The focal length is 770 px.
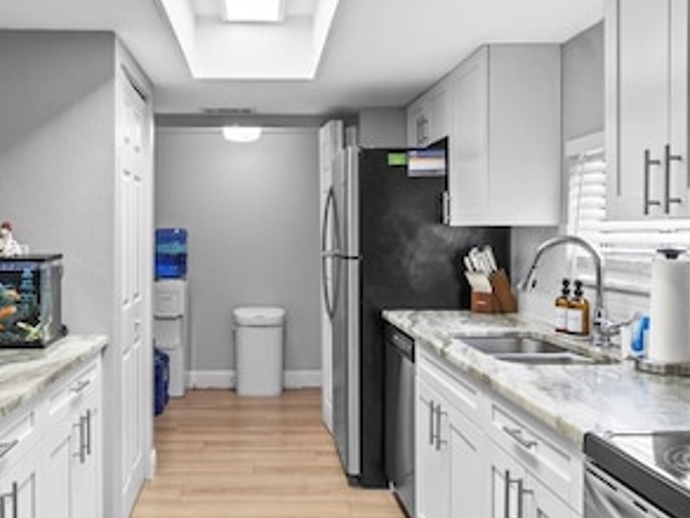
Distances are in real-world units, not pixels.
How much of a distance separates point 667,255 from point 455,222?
6.06 ft

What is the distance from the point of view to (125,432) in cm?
342

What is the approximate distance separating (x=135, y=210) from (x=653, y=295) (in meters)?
2.39

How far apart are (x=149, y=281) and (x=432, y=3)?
7.39ft

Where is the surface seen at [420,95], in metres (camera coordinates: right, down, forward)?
(0.45, -1.02, 4.82)

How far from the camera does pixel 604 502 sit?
5.08 ft

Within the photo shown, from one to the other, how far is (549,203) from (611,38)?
1.39 metres

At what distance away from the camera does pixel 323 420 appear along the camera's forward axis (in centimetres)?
545

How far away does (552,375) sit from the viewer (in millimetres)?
2224

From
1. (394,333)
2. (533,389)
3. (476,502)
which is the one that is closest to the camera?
(533,389)

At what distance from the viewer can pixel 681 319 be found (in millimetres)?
2247

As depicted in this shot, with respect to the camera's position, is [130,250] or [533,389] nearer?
[533,389]

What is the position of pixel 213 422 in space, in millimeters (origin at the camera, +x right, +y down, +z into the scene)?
(-960, 1176, 5471)

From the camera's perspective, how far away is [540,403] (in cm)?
187

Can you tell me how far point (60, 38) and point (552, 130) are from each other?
7.30ft

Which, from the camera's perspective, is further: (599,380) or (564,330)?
(564,330)

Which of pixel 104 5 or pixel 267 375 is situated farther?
pixel 267 375

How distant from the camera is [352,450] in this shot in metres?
4.18

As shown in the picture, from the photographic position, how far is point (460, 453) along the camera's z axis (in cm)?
266

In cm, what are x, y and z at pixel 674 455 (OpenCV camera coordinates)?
(58, 35, 145)

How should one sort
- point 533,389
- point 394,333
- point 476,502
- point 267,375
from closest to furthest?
point 533,389
point 476,502
point 394,333
point 267,375

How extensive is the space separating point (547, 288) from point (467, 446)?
1.44m

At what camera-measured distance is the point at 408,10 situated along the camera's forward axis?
2.93m
